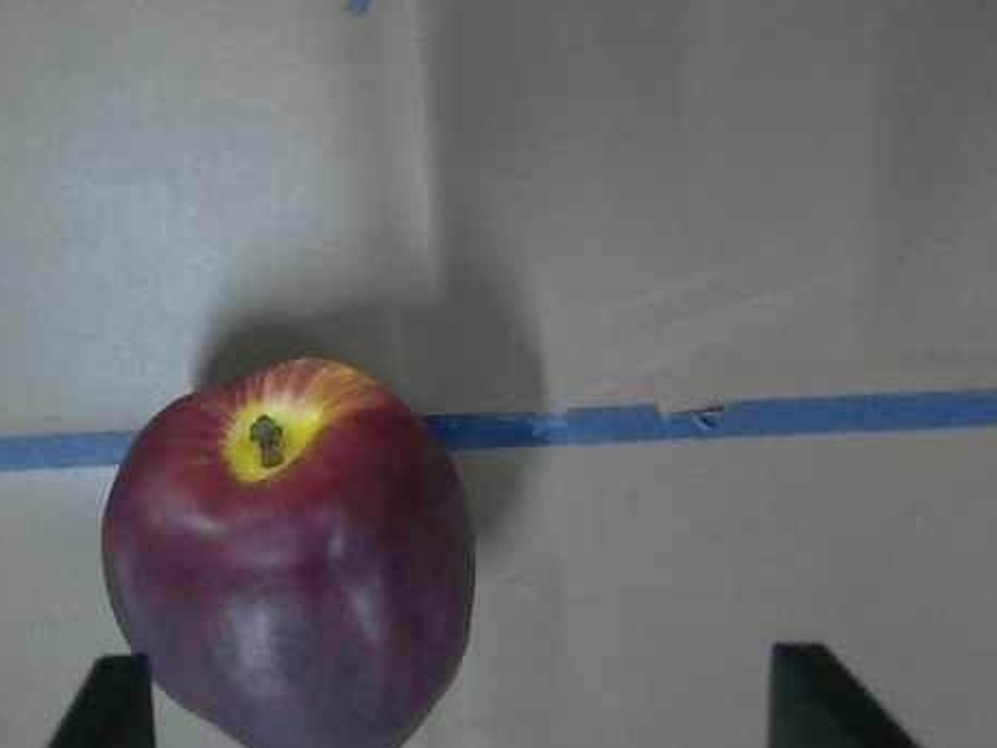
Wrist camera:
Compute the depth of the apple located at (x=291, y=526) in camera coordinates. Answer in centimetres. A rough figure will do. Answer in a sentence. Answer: Measured from the camera, the apple located at (x=291, y=526) is 18cm away.
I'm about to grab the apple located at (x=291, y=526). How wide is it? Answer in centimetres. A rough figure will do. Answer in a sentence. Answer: Edge to edge, the apple located at (x=291, y=526) spans 8cm.
